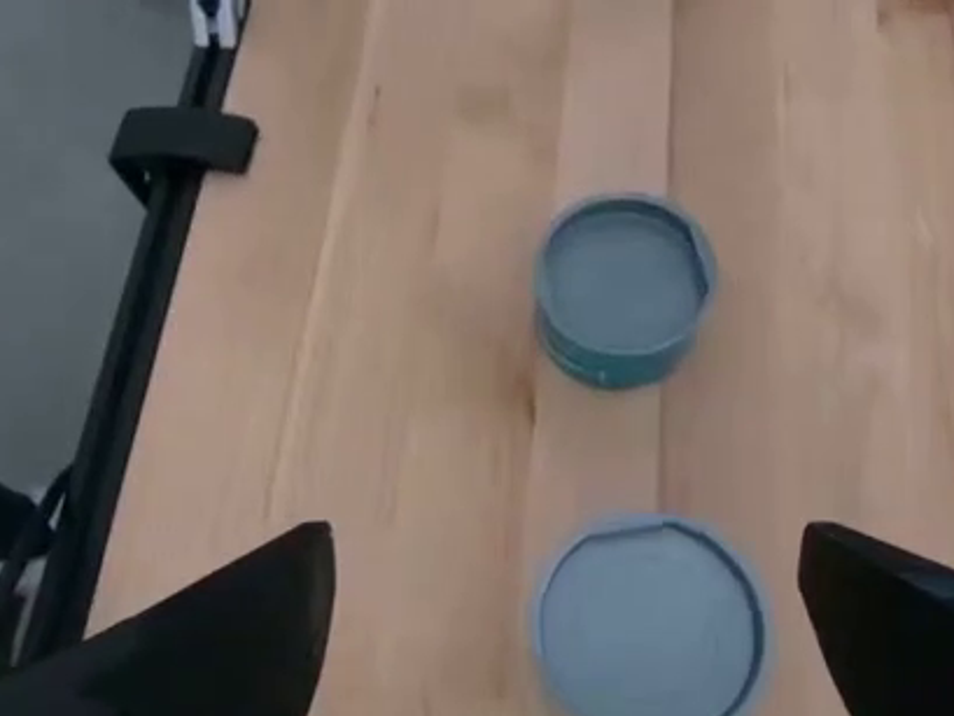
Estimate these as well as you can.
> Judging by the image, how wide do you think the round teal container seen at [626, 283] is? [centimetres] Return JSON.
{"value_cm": 6.2}
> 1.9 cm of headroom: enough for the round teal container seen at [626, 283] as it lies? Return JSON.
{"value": false}
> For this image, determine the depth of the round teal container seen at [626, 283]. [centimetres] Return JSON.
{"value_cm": 26.8}
